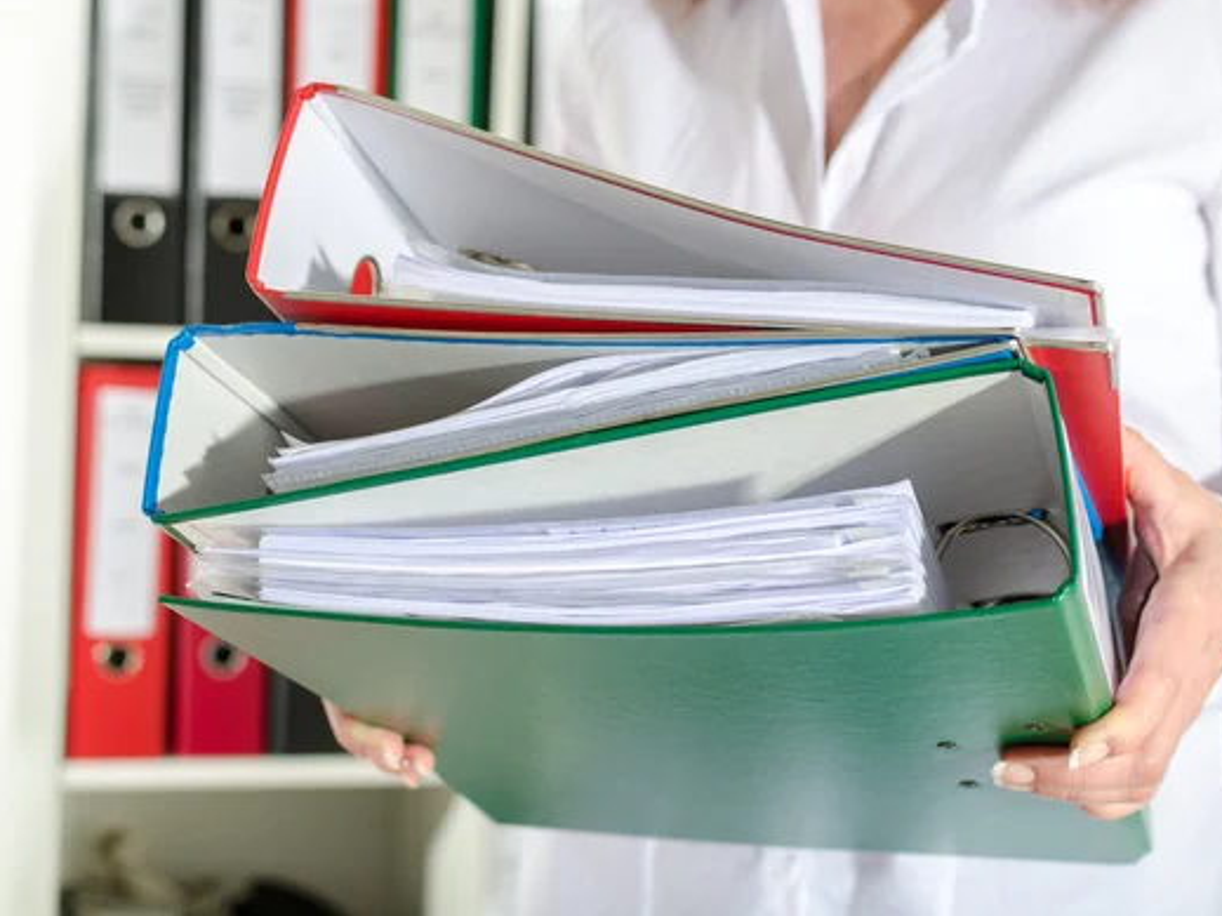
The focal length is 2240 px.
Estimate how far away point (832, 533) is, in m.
0.801
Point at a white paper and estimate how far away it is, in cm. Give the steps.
Position in the image: (611, 568)
Edges: (194, 582), (928, 554)
Size in the image = √((928 - 194)² + (582 - 554)²) = 735 px
Real size ≈ 27.0 cm
Depth = focal length × real size / size in the image = 2240 × 27.0 / 735 = 82.3 cm
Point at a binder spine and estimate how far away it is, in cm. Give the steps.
Position in the image: (118, 578)
Edges: (114, 366), (118, 752)
Size in the image = √((118 - 114)² + (752 - 366)²) = 386 px
Real size ≈ 26.8 cm
Depth = focal length × real size / size in the image = 2240 × 26.8 / 386 = 155.5 cm
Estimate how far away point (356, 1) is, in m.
1.565
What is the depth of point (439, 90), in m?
1.588
